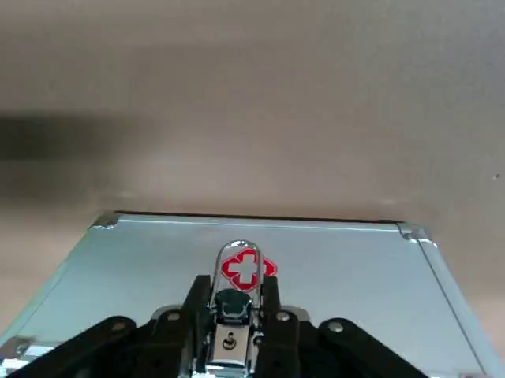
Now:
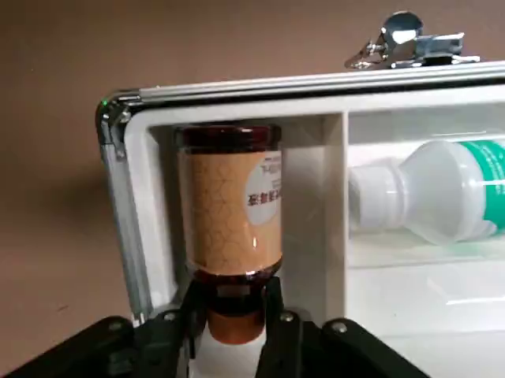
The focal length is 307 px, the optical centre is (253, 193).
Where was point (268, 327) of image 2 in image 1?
on the gripper
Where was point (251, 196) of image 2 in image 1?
out of view
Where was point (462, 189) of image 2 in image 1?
out of view
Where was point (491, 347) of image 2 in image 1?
out of view
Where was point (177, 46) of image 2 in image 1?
[90, 158]
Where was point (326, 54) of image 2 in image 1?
[237, 177]
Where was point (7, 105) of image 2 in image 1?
out of view
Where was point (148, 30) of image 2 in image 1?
[60, 142]
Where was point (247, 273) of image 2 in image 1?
out of view
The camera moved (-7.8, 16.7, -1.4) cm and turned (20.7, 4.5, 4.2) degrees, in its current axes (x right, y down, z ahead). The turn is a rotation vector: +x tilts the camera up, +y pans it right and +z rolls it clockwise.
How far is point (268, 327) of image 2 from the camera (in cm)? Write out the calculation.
Match in image 1: it moves with the camera, so can't triangulate
Depth ≈ 11.3 cm
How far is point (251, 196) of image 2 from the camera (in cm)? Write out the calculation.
Match in image 1: out of view, so can't triangulate
Depth ≈ 11.0 cm
